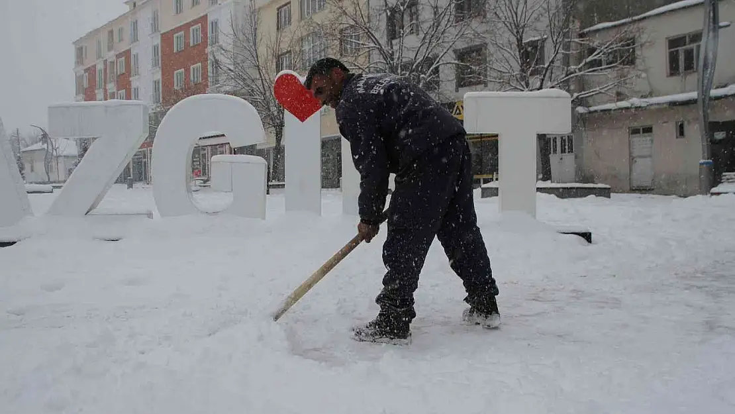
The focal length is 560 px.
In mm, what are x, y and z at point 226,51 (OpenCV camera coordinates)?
(-5550, -6138, 22156)

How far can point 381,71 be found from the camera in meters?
18.4

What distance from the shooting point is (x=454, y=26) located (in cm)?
1905

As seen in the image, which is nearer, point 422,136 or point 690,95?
point 422,136

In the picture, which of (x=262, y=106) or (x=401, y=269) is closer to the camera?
(x=401, y=269)

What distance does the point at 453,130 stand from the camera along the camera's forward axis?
119 inches

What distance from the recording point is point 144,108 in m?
6.68

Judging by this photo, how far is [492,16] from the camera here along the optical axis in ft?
65.6

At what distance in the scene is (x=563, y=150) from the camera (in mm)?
21812

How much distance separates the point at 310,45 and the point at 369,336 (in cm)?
2342

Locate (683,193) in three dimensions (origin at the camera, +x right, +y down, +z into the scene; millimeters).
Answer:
(10642, -468, 18906)

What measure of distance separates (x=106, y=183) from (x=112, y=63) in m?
43.9

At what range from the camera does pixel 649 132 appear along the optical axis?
65.5 ft

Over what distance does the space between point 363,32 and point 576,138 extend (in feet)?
30.2

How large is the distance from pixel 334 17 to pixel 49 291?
1696 centimetres

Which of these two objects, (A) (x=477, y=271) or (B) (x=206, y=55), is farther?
(B) (x=206, y=55)

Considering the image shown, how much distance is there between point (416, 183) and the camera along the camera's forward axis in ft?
9.68

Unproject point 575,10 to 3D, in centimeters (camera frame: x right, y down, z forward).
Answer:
(727, -689, 1967)

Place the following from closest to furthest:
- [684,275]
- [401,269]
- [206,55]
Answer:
[401,269]
[684,275]
[206,55]

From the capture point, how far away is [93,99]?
47812 millimetres

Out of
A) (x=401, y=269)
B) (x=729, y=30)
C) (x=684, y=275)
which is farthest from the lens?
(x=729, y=30)

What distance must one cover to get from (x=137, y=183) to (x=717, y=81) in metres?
33.7

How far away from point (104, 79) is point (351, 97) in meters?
49.5
